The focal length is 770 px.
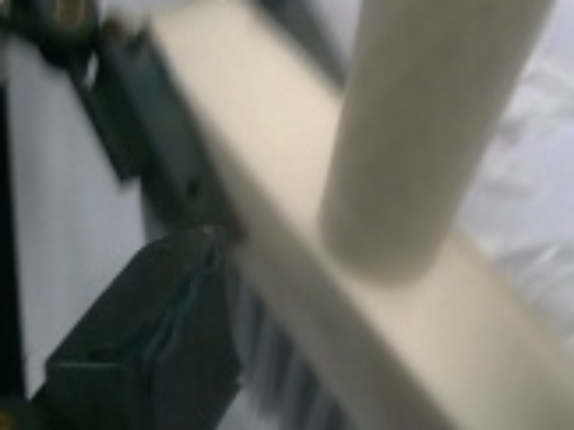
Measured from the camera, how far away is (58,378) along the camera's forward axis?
0.070 m

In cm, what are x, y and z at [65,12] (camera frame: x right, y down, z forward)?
(-3.8, -3.5, 14.0)

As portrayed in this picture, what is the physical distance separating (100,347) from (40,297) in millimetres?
184

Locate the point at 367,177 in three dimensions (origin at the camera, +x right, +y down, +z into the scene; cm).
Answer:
(1.0, -0.5, 9.7)

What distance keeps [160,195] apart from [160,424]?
0.078 metres

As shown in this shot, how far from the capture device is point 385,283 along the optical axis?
11.4cm

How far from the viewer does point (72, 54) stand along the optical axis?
14.4 cm

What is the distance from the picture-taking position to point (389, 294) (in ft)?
0.372

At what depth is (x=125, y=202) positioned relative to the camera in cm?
27.0

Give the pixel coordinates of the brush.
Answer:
(477, 368)

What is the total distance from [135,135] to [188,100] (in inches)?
0.48

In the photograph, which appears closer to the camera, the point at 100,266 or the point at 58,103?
the point at 100,266

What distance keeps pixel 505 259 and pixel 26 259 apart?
158 millimetres

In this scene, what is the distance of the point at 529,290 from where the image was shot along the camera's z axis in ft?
0.830

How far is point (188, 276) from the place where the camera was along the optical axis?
0.274ft

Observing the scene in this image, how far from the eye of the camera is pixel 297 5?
0.537 feet
